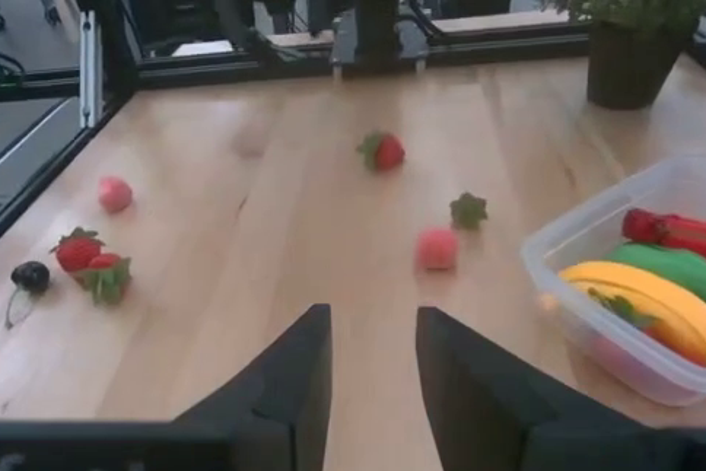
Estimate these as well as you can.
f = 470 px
Sliding the camera sideways to get the red pepper located at x=679, y=232 out of the shot quickest, which way should it move, right or left?

left

If a sheet were pulled sideways across the picture so it covered the pink fruit located at x=436, y=247 before the banana, which side would it come from, left or right?

left

If a curtain were drawn across the photo starting from the right edge, would the banana be hidden before the centre is?

yes

To tow the pink fruit located at x=436, y=247 over to the red pepper located at x=679, y=232, which way should the robot drag it, left or right?

right

